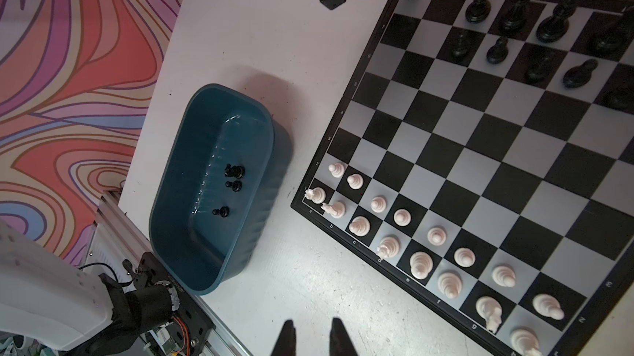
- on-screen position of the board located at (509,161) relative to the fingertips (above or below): above
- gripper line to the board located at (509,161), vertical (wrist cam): up: 1.2 centimeters
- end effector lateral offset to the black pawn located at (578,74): right: 21.2 centimeters
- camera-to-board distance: 21.7 centimeters
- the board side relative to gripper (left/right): right
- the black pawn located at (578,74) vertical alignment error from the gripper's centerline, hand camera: up: 7.8 centimeters
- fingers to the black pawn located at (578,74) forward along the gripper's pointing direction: 14.6 centimeters
